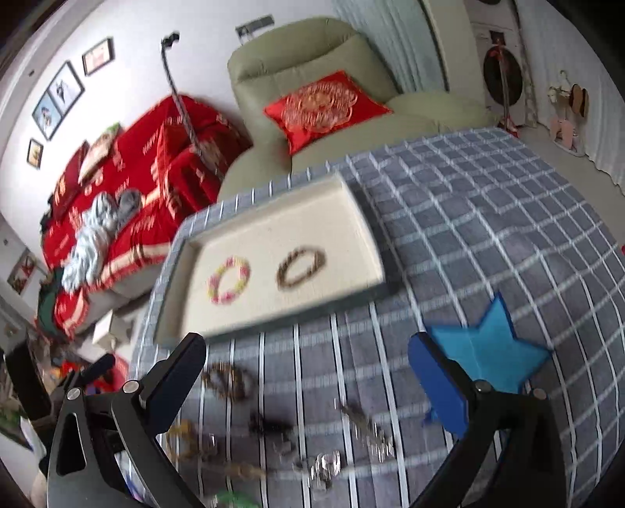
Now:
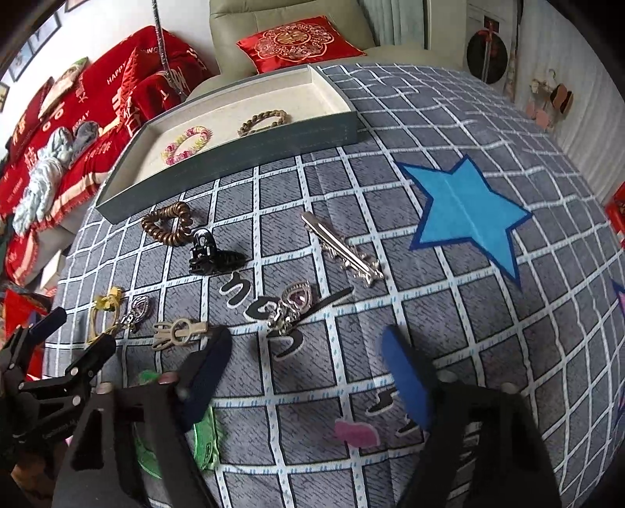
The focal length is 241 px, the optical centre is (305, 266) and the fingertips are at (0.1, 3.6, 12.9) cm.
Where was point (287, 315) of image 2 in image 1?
[322, 472]
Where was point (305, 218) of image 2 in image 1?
[338, 404]
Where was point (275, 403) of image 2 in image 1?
out of view
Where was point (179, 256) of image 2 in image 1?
[238, 411]
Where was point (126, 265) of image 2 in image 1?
[191, 405]
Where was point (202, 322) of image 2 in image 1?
[261, 469]
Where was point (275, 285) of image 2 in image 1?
[315, 450]
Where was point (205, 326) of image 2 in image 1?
[264, 472]
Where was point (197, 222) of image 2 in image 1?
[249, 382]
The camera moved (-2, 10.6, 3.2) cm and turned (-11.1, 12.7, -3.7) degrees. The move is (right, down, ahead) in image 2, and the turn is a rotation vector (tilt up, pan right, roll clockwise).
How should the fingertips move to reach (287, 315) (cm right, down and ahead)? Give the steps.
Same point in image 1: (322, 472)
Lens distortion: too large to triangulate
Estimated depth ≈ 13.5 cm
Right of the camera = (x - centre x) × depth / focal length = (287 - 305) × 13.5 / 241 = -1.0 cm
Down from the camera = (y - centre y) × depth / focal length = (315 - 266) × 13.5 / 241 = 2.7 cm
Offset = (right, down, depth) - fingertips = (-1.0, 2.7, 13.5) - (0.1, 3.6, 12.9) = (-1.1, -0.9, 0.6) cm
Between the fingers? maybe
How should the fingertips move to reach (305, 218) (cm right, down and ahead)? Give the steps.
Same point in image 1: (338, 404)
Lens distortion: too large to triangulate
Estimated depth ≈ 15.5 cm
Right of the camera = (x - centre x) × depth / focal length = (305 - 305) × 15.5 / 241 = 0.0 cm
Down from the camera = (y - centre y) × depth / focal length = (218 - 266) × 15.5 / 241 = -3.1 cm
Offset = (right, down, depth) - fingertips = (0.0, -3.1, 15.5) - (0.1, 3.6, 12.9) = (-0.1, -6.7, 2.6) cm
Between the fingers? no
